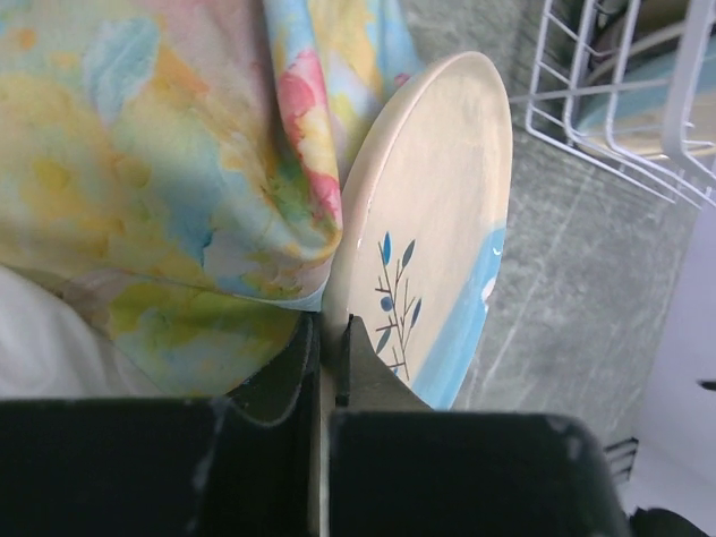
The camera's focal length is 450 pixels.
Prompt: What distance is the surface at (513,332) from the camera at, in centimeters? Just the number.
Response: 38.8

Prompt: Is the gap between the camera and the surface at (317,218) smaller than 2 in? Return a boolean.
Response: False

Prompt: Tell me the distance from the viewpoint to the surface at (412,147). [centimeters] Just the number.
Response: 17.9

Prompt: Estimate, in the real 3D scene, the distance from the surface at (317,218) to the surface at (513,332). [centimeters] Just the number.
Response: 31.0

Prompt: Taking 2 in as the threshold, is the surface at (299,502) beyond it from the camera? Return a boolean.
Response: True

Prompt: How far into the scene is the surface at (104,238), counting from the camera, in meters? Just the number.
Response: 0.126

